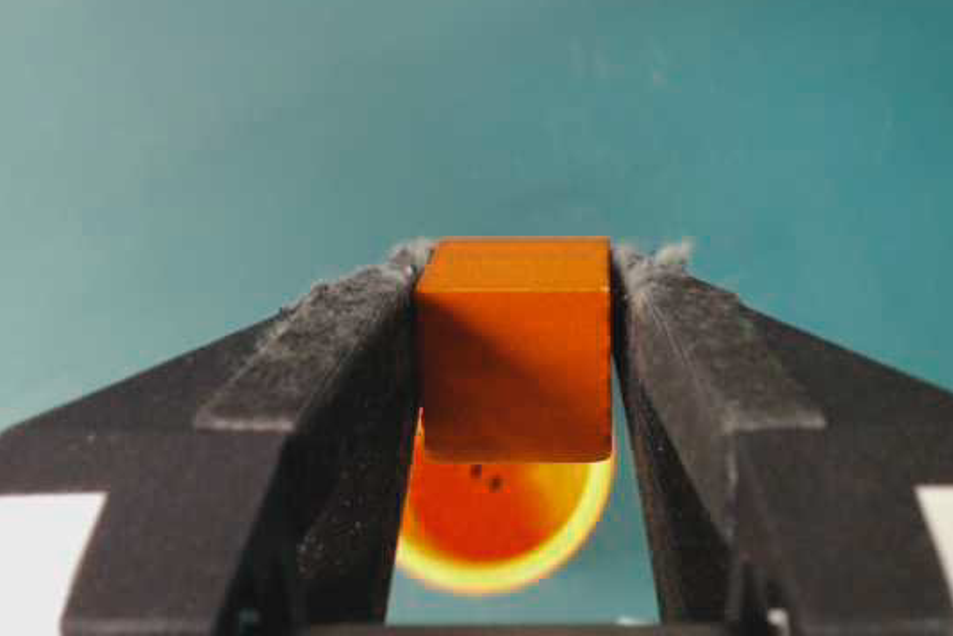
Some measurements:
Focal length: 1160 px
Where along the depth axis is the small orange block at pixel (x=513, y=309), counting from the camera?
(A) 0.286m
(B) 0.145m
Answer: (B)
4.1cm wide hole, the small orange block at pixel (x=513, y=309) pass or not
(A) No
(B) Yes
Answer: (B)
